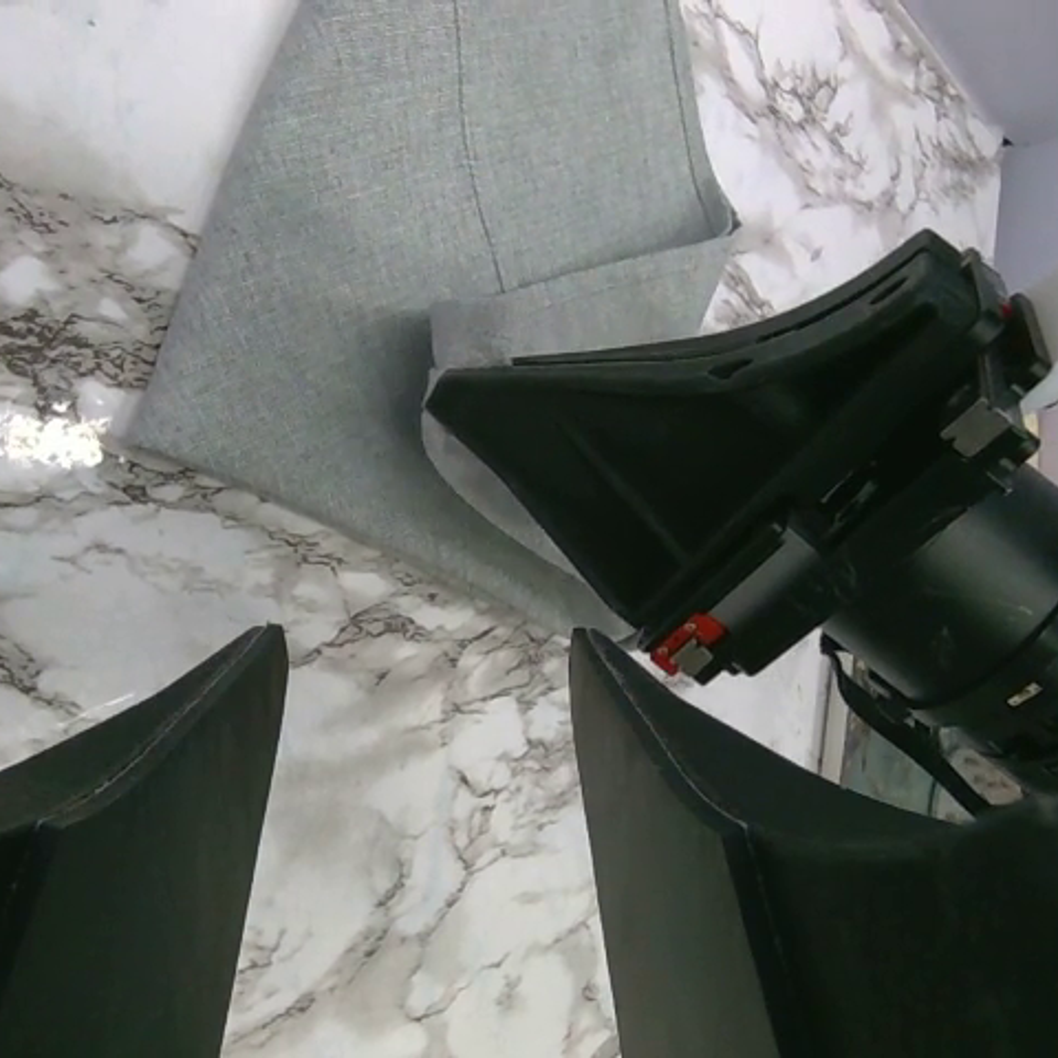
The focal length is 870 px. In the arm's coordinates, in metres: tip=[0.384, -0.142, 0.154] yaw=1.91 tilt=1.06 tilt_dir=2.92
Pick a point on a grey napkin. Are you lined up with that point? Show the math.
Grey napkin: pixel (492, 164)
Where the gripper would land if it went straight down: (119, 590)
Error right in the picture ≈ 0.140 m
Error up in the picture ≈ 0.153 m
Picture right, in the arm's axes = (cos(yaw), sin(yaw)) = (cos(1.91), sin(1.91)) = (-0.333, 0.943)
Picture up, in the arm's axes = (-sin(yaw), cos(yaw)) = (-0.943, -0.333)
Move = error right × picture right + error up × picture up = 0.140 × (-0.333, 0.943) + 0.153 × (-0.943, -0.333) = (-0.191, 0.081) m
New position = tip + move = (0.384, -0.142) + (-0.191, 0.081) = (0.193, -0.061) m
Length of the move = √((-0.191)² + 0.081²) = 0.207 m
Lined up (within 0.02 m)? 0.207 ≥ 0.02, so no
